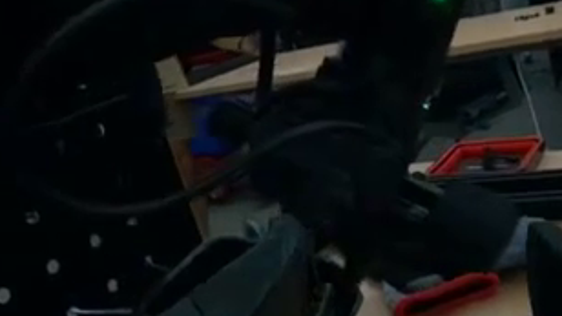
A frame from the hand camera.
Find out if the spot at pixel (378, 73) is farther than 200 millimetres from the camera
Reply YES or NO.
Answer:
YES
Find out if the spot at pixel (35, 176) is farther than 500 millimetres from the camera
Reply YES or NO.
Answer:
NO
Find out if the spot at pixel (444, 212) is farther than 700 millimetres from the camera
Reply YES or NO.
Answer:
NO
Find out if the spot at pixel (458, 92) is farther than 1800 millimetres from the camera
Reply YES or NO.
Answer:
YES
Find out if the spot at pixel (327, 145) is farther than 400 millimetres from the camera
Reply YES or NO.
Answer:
NO
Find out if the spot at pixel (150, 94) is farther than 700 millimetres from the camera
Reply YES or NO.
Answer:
NO
